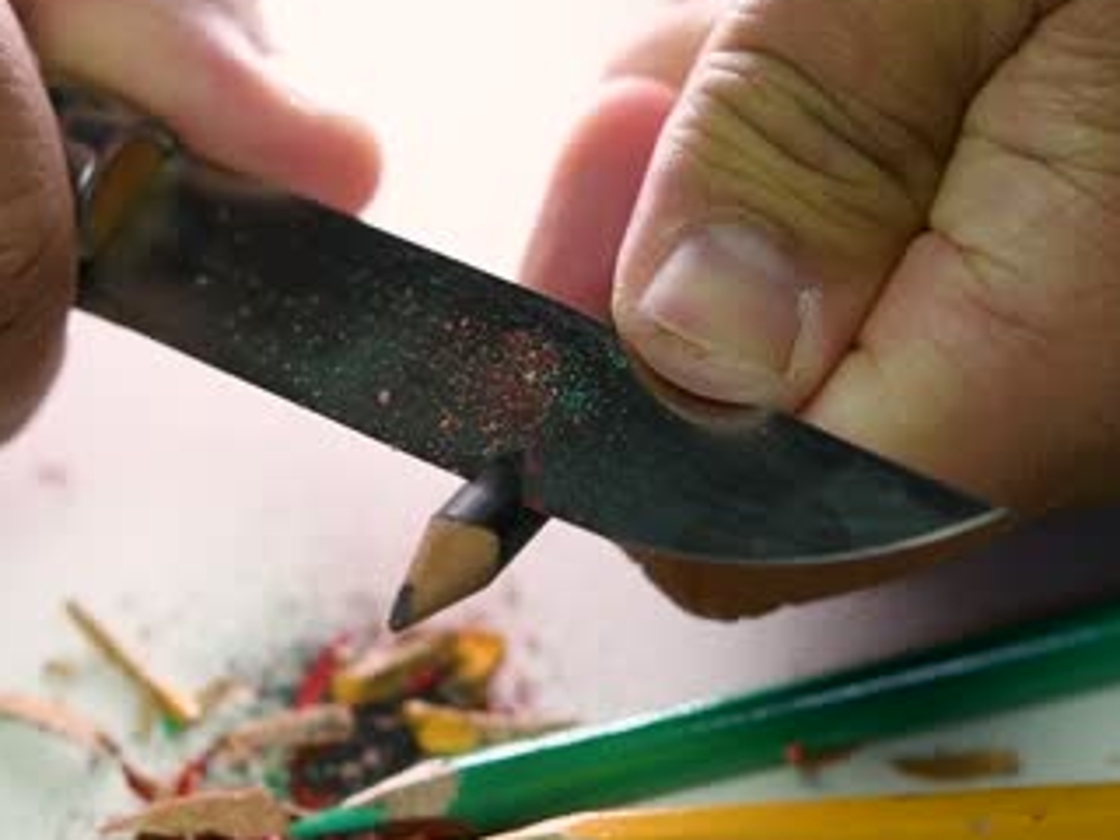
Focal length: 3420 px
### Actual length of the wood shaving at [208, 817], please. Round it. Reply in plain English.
Roughly 0.02 m.

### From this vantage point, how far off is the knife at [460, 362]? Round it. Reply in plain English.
Estimated at 0.32 m.

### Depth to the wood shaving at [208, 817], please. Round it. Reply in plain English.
Close to 0.33 m.

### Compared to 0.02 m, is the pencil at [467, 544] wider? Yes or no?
No

